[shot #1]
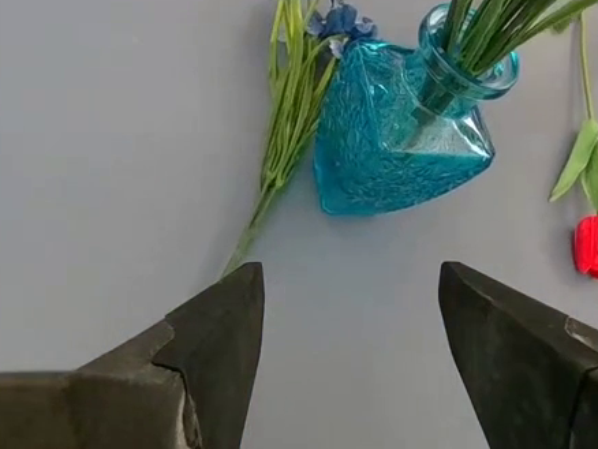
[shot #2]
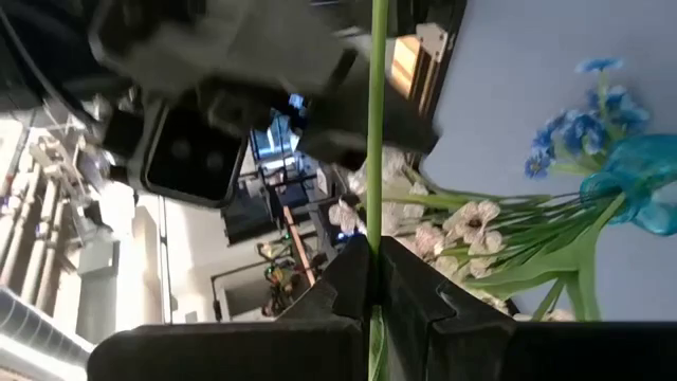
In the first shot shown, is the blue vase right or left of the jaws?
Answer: Right
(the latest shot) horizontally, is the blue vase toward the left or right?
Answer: Right
